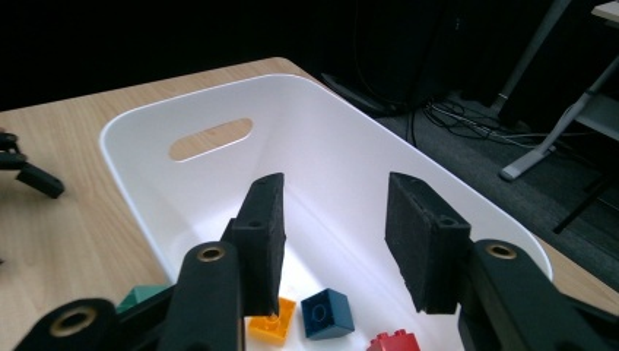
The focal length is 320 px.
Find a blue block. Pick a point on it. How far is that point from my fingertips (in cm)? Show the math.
Where the fingertips would meet: pixel (334, 194), depth ≈ 11.2 cm
Blue block: pixel (327, 318), depth ≈ 25.9 cm
Forward = object depth - fingertip depth = 25.9 - 11.2 = 14.7 cm
Right of the fingertips ≈ 0.7 cm
Down from the fingertips ≈ 11.0 cm
Total distance = √(forward² + right² + down²) = √(14.7² + 0.7² + 11.0²) = 18.4 cm
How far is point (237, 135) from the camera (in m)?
0.459
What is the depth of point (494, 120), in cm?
199.5
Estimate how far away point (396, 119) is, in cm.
185.1
